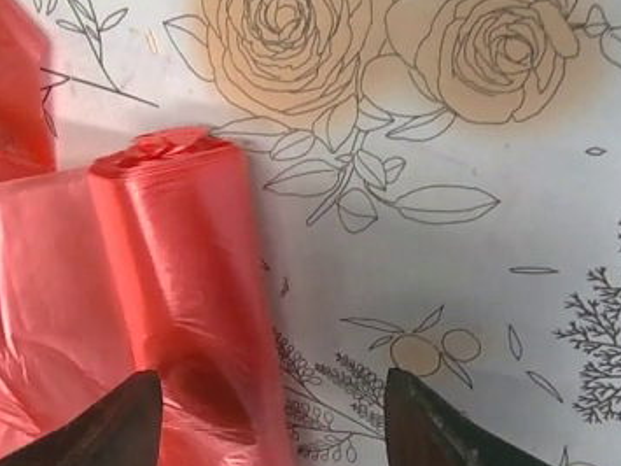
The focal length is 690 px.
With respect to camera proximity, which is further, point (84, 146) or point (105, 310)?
point (84, 146)

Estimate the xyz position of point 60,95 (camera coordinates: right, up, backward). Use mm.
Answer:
(-60, 33, -166)

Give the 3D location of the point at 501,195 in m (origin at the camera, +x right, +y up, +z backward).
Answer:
(0.038, 0.007, -0.139)

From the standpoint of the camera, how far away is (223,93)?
152mm

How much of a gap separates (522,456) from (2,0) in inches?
5.89

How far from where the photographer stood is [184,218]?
0.449 ft

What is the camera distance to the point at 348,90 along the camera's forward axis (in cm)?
14.3

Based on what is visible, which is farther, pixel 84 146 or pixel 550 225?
pixel 84 146

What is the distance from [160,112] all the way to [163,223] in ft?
0.12

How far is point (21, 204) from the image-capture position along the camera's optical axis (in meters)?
0.14

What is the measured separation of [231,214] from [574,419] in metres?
0.09

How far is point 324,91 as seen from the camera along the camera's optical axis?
0.14m

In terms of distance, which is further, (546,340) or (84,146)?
(84,146)

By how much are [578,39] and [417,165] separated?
0.120 feet

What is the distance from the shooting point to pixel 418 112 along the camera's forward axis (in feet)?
0.46

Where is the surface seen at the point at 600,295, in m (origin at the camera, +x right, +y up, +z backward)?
(0.058, -0.013, -0.138)

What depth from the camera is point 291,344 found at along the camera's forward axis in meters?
0.17

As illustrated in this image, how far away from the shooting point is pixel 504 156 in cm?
13.6

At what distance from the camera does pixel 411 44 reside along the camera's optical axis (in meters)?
0.14

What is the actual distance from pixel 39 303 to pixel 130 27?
0.210 ft

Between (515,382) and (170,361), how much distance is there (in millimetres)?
75
